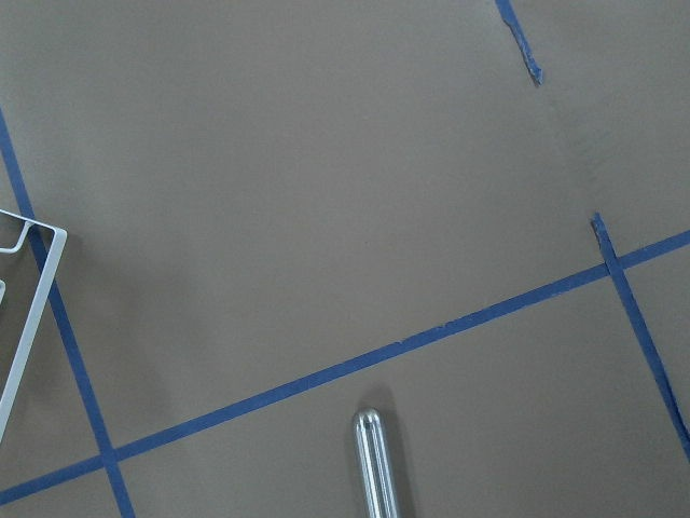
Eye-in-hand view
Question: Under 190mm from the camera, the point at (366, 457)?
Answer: No

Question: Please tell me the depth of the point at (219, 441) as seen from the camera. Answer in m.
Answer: Roughly 0.371m

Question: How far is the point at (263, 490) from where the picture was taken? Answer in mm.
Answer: Roughly 367mm

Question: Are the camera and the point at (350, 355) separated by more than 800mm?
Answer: No

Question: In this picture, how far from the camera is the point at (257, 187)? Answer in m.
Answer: Roughly 0.383m

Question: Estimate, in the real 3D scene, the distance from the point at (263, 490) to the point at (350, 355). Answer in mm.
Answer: Roughly 117mm

